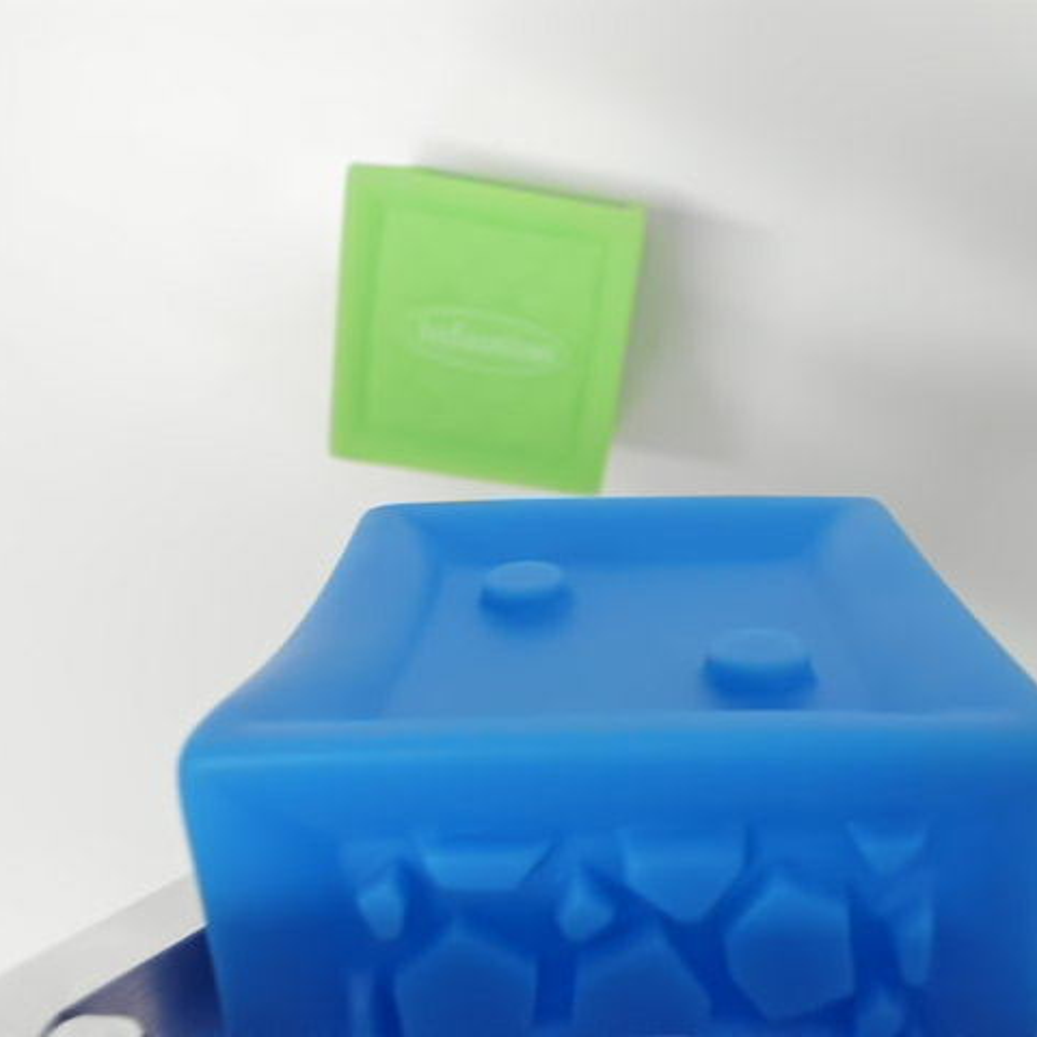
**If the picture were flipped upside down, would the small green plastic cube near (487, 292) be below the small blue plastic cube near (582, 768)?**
yes

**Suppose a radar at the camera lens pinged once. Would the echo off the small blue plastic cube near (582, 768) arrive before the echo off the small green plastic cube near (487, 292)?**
yes

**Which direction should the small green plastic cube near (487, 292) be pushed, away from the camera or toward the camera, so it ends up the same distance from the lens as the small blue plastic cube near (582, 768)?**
toward the camera

